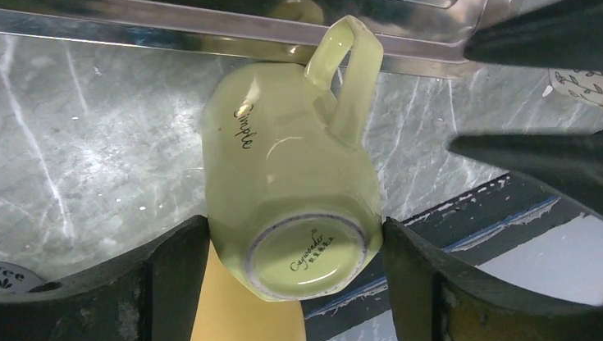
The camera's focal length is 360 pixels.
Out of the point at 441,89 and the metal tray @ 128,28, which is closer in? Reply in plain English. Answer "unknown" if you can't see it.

It looks like the metal tray @ 128,28 is nearer.

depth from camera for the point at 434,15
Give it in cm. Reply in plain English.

About 22.1 centimetres from the camera.

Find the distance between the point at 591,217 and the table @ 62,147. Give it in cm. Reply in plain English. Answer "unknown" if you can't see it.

roughly 53.1 centimetres

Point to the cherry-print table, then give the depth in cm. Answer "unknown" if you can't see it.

unknown

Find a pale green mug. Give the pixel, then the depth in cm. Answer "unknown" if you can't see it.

276,171, 12.6 centimetres

